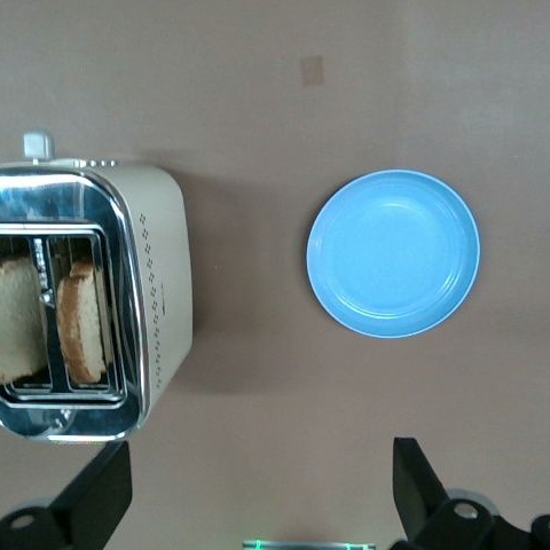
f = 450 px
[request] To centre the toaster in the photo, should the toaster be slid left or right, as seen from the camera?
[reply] right
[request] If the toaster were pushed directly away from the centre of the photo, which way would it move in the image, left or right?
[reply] left
